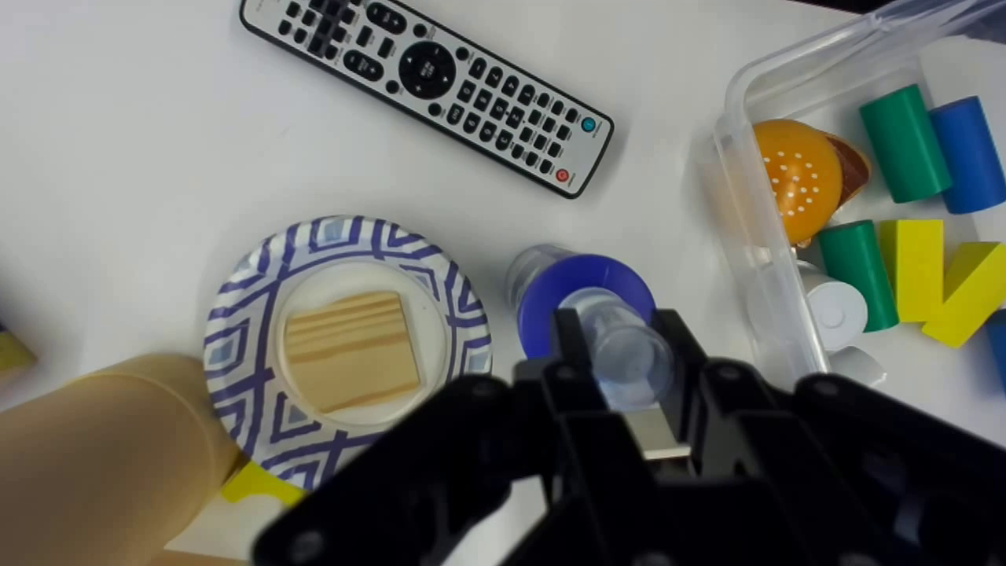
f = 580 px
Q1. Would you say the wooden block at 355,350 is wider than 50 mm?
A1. Yes.

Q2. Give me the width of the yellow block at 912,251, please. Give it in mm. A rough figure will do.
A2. 34

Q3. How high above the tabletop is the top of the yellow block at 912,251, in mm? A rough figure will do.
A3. 18

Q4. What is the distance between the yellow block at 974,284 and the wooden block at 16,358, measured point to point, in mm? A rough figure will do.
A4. 559

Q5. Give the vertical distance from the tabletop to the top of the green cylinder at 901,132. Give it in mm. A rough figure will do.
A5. 30

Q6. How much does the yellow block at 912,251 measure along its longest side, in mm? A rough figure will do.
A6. 62

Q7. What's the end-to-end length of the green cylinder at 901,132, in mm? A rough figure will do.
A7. 64

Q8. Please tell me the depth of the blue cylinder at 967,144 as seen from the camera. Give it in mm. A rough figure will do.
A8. 334

